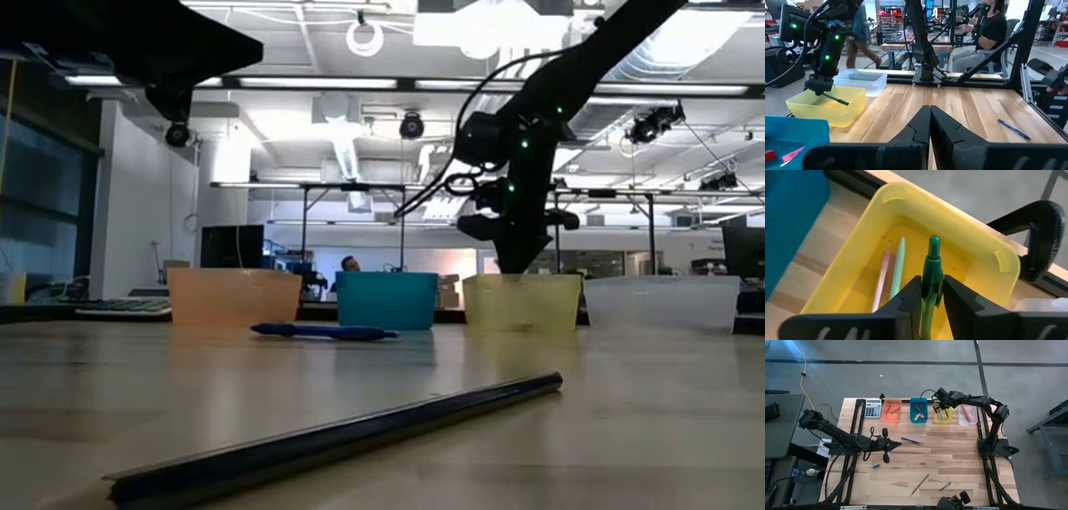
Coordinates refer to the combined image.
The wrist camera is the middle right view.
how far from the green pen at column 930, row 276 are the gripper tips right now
18 mm

